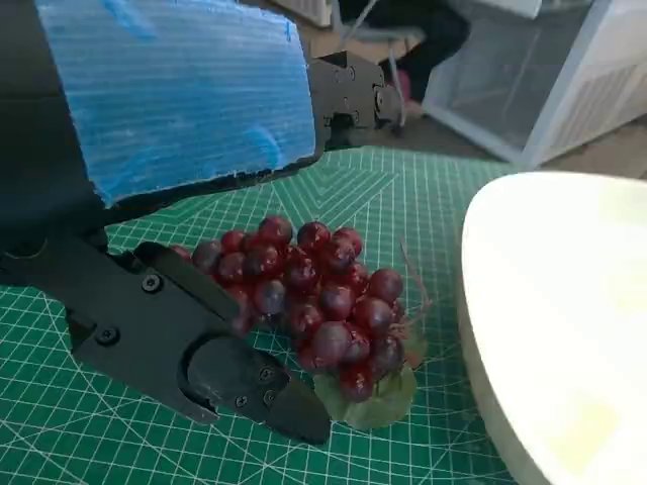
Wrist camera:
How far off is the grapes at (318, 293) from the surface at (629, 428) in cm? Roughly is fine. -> 17 cm.
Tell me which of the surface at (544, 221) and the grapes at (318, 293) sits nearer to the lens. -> The grapes at (318, 293).
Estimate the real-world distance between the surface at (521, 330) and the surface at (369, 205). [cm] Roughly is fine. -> 15 cm.
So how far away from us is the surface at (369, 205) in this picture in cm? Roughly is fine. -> 33 cm.
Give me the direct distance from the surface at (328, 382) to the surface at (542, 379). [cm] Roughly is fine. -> 12 cm.
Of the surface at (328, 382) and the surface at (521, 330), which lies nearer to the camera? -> The surface at (328, 382).
